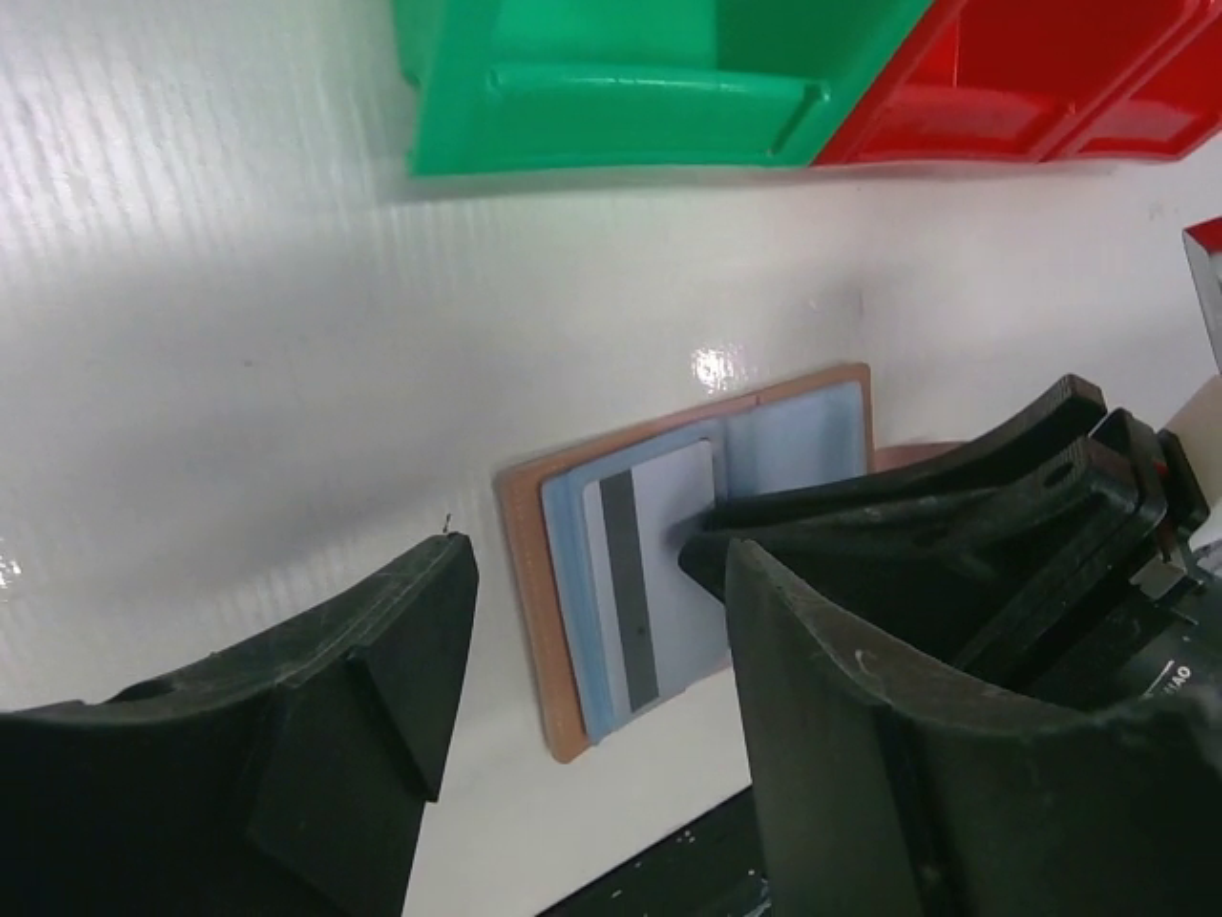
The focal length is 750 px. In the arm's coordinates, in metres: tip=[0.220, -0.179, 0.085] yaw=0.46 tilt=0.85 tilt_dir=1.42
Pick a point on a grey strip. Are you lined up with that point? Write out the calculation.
Grey strip: at (617, 488)
Spot straight below the gripper: (459, 470)
Error right in the picture ~ 0.050 m
Error up in the picture ~ -0.010 m
Picture right, in the arm's axes = (cos(yaw), sin(yaw)) = (cos(0.46), sin(0.46)) = (0.896, 0.444)
Picture up, in the arm's axes = (-sin(yaw), cos(yaw)) = (-0.444, 0.896)
Move = error right * picture right + error up * picture up = 0.050 * (0.896, 0.444) + (-0.010) * (-0.444, 0.896) = (0.049, 0.013) m
Target = tip + move = (0.220, -0.179) + (0.049, 0.013) = (0.269, -0.166) m
Distance to move = sqrt(0.049**2 + 0.013**2) = 0.051 m
Lined up (within 0.02 m)? 0.051 >= 0.02, so no
